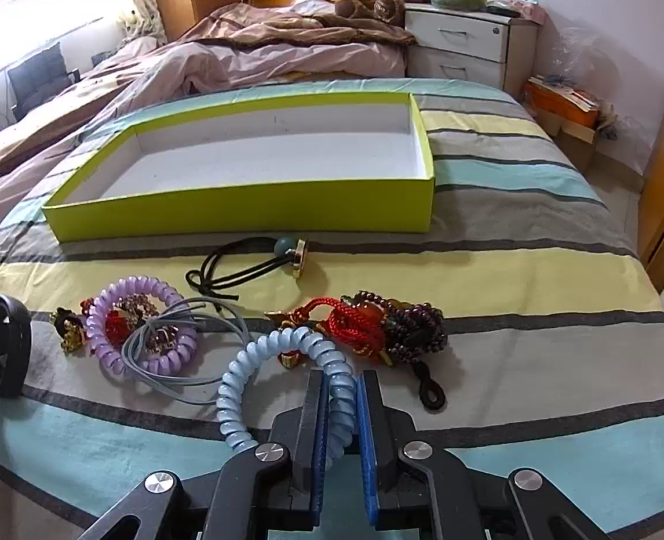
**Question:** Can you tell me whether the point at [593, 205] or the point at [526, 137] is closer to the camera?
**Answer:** the point at [593, 205]

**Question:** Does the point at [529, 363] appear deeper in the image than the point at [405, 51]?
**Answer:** no

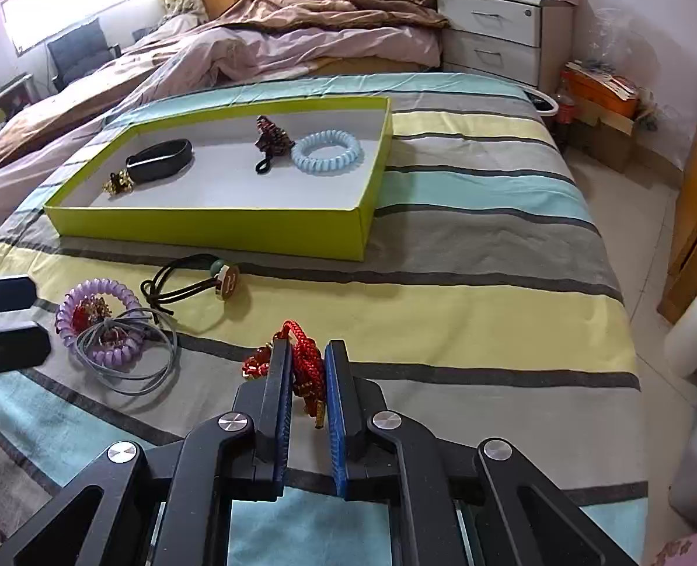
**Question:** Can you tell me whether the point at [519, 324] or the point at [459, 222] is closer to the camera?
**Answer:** the point at [519, 324]

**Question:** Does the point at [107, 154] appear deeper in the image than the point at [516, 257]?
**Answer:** yes

